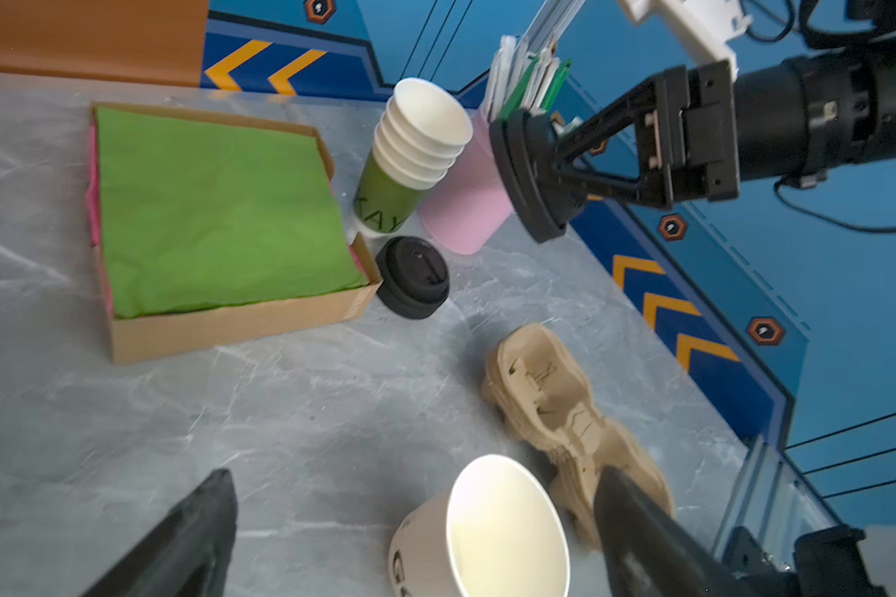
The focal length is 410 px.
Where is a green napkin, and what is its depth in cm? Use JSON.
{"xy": [222, 219], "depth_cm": 35.1}
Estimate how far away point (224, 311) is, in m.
0.299
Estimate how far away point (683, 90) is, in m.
0.205
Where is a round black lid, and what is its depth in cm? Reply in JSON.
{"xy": [414, 290], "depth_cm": 43.3}
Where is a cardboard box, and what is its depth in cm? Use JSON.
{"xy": [153, 336], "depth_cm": 28.7}
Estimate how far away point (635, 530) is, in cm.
8.2
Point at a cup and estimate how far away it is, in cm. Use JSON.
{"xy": [478, 560], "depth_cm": 30.5}
